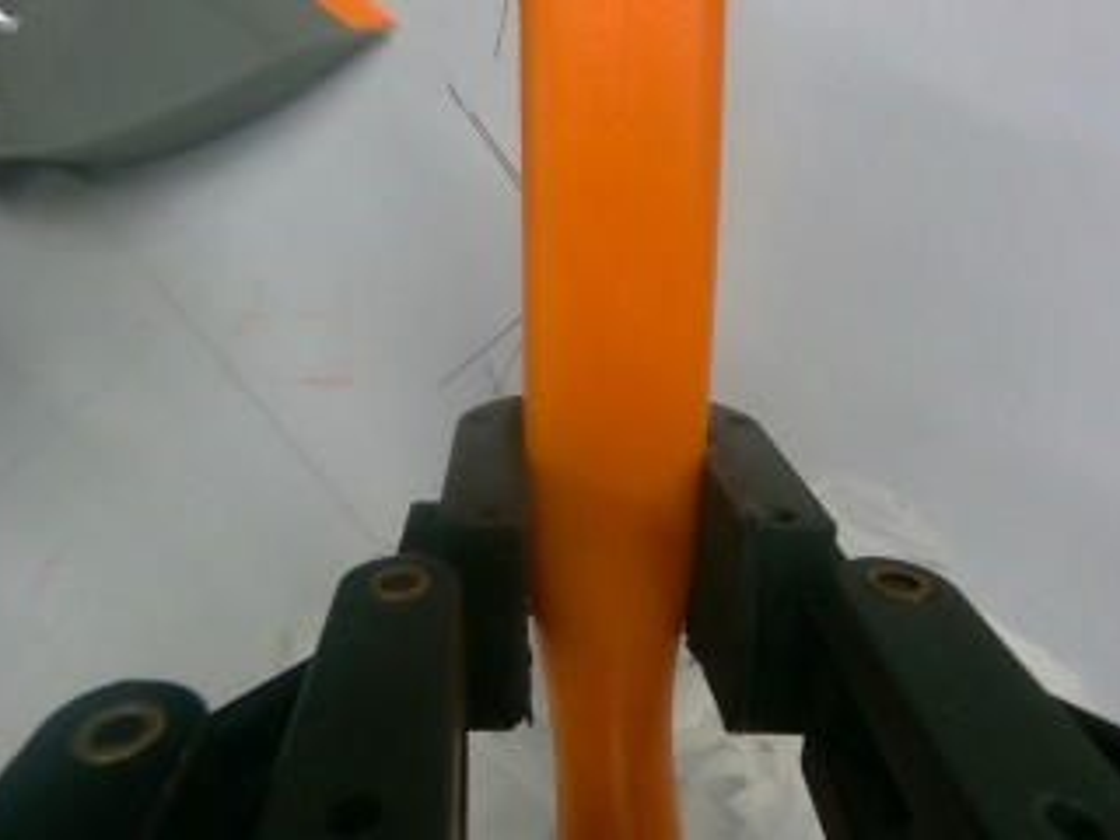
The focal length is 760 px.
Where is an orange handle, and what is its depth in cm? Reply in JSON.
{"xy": [621, 57], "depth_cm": 7.8}
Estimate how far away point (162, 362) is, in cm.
24.6
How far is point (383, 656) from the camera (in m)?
0.061
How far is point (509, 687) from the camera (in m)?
0.079
